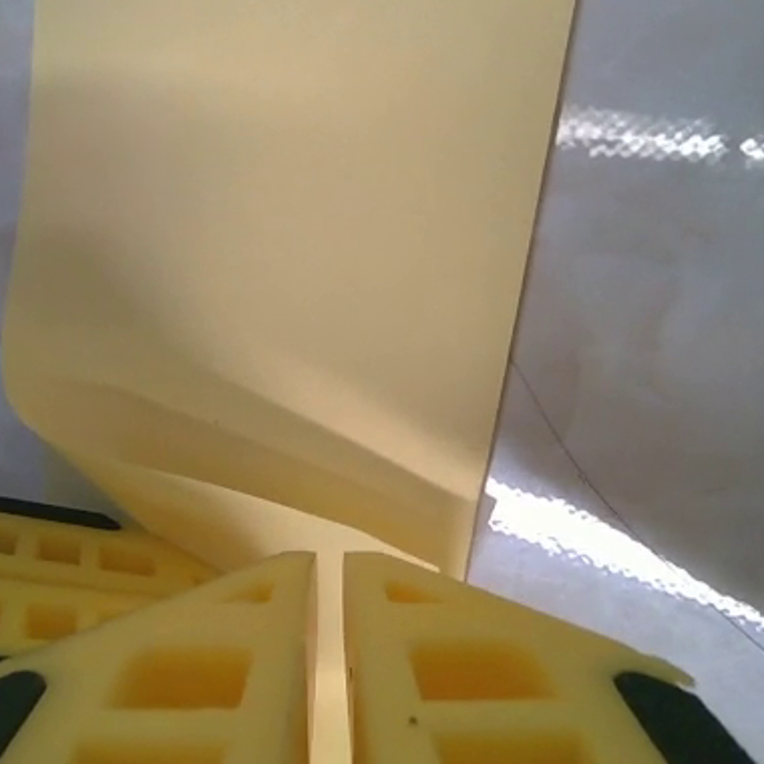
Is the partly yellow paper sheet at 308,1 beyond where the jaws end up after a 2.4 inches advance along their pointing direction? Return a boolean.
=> False
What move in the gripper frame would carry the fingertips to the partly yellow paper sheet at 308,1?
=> 0.1 inches left, 2.4 inches up, 1.9 inches forward
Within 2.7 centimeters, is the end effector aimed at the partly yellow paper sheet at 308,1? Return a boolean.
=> False
